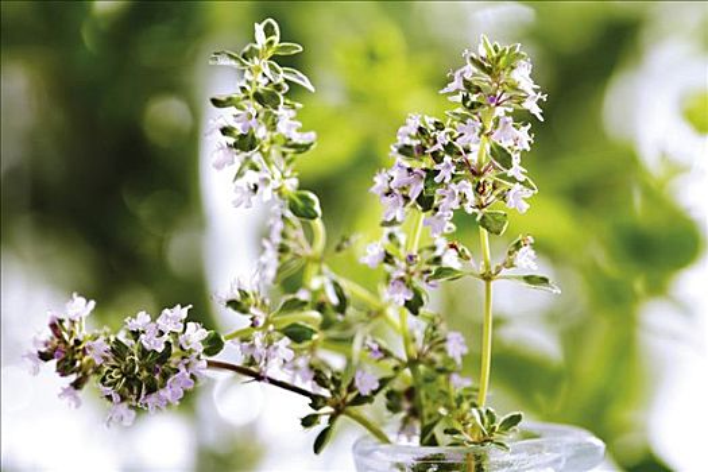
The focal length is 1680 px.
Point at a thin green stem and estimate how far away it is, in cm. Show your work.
Location: (403, 321)
Edge pixels: (414, 211), (422, 424)
Size in the image = sqrt((422 - 414)^2 + (424 - 211)^2) = 213 px
True size ≈ 3.5 cm
Distance from the camera = focal length * true size / size in the image = 1680 * 3.5 / 213 = 27.6 cm
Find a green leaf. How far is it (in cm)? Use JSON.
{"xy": [536, 282], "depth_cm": 25.5}
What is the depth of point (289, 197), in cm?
27.7
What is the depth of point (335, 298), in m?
0.292
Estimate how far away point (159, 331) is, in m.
0.253
